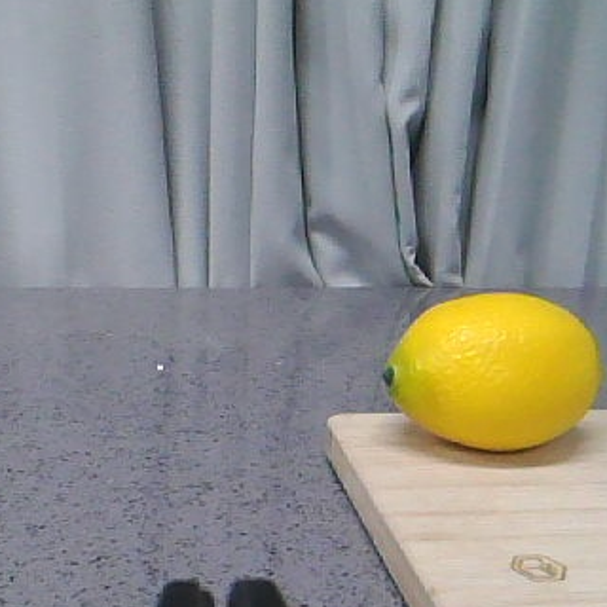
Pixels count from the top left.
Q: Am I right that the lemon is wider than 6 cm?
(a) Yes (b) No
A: a
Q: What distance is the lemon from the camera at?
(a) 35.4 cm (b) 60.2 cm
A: a
